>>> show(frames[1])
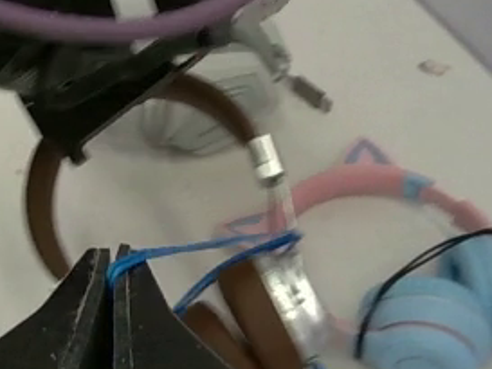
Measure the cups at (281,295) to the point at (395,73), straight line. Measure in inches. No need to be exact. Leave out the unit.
17

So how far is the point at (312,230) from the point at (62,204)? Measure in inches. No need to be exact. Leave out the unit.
9

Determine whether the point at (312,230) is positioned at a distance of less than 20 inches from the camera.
no

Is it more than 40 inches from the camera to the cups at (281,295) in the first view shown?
no

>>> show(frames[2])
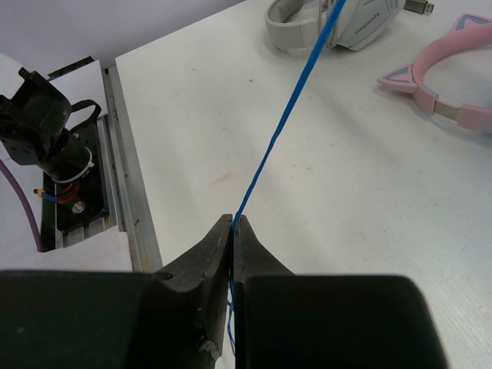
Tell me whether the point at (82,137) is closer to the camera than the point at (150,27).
yes

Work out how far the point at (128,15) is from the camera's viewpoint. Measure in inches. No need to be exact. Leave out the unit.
23

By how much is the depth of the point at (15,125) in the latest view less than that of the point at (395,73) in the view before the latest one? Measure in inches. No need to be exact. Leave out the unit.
17

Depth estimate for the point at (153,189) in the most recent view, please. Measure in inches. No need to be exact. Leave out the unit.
16

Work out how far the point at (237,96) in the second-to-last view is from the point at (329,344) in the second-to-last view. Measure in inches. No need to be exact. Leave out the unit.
9

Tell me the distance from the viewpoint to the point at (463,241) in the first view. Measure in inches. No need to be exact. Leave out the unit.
21

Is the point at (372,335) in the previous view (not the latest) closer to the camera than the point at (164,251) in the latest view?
no

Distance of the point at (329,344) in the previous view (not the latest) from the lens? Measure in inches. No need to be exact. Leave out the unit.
22

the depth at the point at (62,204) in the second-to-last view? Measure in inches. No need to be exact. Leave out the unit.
24

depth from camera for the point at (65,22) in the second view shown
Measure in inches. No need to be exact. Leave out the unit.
22

